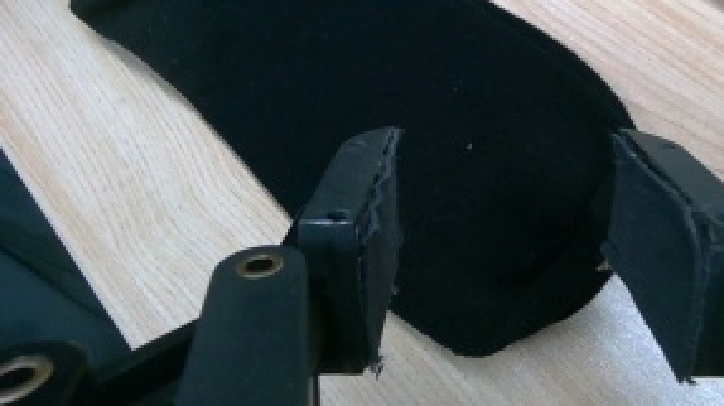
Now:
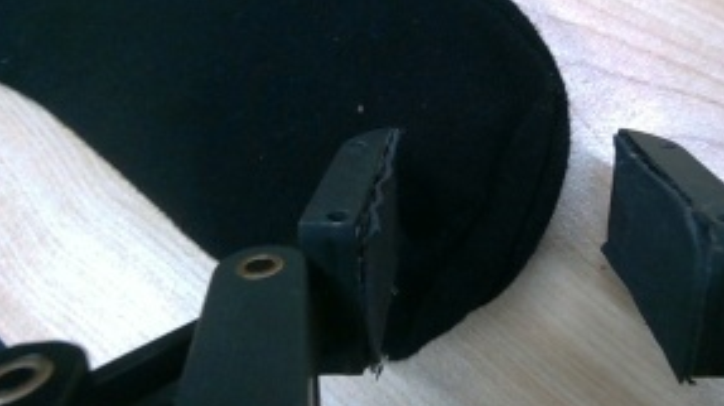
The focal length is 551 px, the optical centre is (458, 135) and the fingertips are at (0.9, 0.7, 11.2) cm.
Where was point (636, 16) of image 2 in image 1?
[698, 112]
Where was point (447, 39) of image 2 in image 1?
[546, 105]
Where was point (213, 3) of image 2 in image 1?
[355, 46]
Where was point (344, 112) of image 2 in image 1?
[454, 147]
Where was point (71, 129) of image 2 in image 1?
[211, 127]
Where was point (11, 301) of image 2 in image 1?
[119, 268]
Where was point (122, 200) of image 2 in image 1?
[238, 194]
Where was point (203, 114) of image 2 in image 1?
[331, 131]
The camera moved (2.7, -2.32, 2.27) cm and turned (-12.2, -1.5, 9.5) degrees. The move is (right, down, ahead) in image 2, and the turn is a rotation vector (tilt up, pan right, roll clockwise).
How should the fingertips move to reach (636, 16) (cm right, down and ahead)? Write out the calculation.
In image 1: (698, 112)
Lens distortion: small
Without the rotation = (698, 112) rotated by (12.2, 1.5, -9.5) degrees = (708, -52)
Disparity in x = 708 - 636 = 72 px
Pixels from centre = 708 - 458 = 250 px
Depth = (focal length * move right - pixels from centre * move ahead) / disparity = (551 * 2.7 - 250 * 2.27) / 72 = (1487.7 - 567.5) / 72 = 920.2 / 72 = 12.8 cm
Right of the camera = (x - centre x) * depth / focal length = (636 - 458) * 12.8 / 551 = 4.1 cm
Down from the camera = (y - centre y) * depth / focal length = (16 - 135) * 12.8 / 551 = -2.8 cm
Offset = (right, down, depth) - fingertips = (4.1, -2.8, 12.8) - (0.9, 0.7, 11.2) = (3.2, -3.5, 1.6) cm
Between the fingers? no
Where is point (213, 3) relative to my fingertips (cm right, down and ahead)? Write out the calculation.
In image 1: (355, 46)
Lens distortion: small
Without the rotation = (355, 46) rotated by (12.2, 1.5, -9.5) degrees = (341, -61)
Disparity in x = 341 - 213 = 128 px
Pixels from centre = 341 - 458 = -117 px
Depth = (focal length * move right - pixels from centre * move ahead) / disparity = (551 * 2.7 - (-117) * 2.27) / 128 = (1487.7 - (-265.59)) / 128 = 1753.29 / 128 = 13.7 cm
Right of the camera = (x - centre x) * depth / focal length = (213 - 458) * 13.7 / 551 = -6.1 cm
Down from the camera = (y - centre y) * depth / focal length = (3 - 135) * 13.7 / 551 = -3.3 cm
Offset = (right, down, depth) - fingertips = (-6.1, -3.3, 13.7) - (0.9, 0.7, 11.2) = (-7.0, -4.0, 2.5) cm
Between the fingers? no
